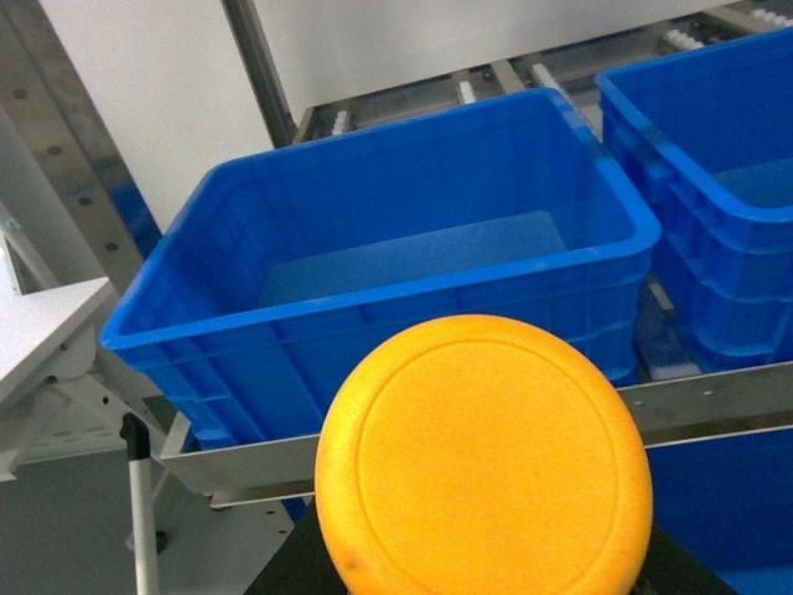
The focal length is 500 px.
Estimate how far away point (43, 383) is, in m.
0.947
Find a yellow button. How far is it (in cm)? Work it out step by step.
Location: (483, 470)
Edges: (319, 454), (644, 454)
Span in the image = 644 - 319 = 325 px
Physical span ~ 4.5 cm
Distance = focal length * physical span / span in the image = 500 * 4.5 / 325 = 6.9 cm
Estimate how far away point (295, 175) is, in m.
0.619
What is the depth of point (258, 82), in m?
1.001
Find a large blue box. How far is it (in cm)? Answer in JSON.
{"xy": [310, 251], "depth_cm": 69.0}
